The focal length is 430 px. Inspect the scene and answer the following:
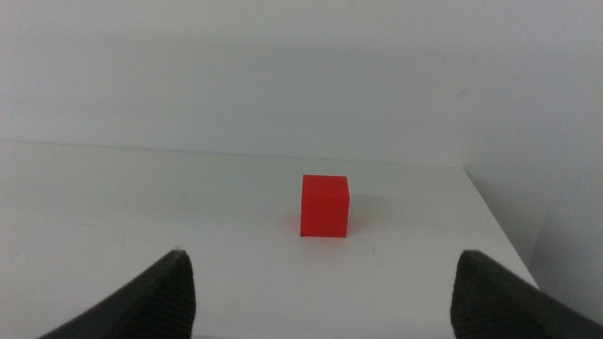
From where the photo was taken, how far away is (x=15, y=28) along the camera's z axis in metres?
0.574

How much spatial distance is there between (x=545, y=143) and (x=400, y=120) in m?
0.215

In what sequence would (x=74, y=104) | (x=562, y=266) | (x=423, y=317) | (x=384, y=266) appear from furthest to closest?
(x=562, y=266) → (x=74, y=104) → (x=384, y=266) → (x=423, y=317)

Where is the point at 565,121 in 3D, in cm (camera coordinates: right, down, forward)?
(37.8, -6.9, 61.4)

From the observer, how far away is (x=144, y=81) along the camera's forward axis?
0.601m

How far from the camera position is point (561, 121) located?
615 mm

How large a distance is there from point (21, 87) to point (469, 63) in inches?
24.90

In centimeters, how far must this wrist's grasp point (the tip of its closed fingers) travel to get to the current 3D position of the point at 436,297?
31.1

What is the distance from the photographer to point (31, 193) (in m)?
0.494

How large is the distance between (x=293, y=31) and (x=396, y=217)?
278mm

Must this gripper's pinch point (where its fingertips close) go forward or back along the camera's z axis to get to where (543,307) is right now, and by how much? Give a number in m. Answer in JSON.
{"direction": "back", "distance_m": 0.034}

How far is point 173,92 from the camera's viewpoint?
608 mm

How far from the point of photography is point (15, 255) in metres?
0.400

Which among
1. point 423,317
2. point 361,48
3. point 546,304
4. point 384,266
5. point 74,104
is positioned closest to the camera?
point 546,304

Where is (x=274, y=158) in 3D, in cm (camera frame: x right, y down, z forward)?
(-4.0, -1.5, 62.1)

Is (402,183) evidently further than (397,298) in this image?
Yes

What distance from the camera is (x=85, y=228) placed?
0.444m

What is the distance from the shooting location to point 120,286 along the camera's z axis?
375 mm

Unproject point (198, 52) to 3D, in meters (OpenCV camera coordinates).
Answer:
(-0.140, -0.158, 0.580)

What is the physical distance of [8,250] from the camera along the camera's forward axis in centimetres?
40.5

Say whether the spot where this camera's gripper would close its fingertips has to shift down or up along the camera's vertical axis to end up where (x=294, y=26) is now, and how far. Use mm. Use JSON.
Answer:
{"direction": "up", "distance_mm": 220}

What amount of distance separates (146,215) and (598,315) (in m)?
0.636

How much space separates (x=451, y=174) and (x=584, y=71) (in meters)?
0.224

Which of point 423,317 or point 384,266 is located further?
point 384,266

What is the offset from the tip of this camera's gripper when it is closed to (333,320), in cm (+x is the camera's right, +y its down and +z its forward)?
(2.0, 9.6, 23.9)

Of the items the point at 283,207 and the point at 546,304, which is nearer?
the point at 546,304

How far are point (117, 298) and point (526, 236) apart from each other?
2.446 ft
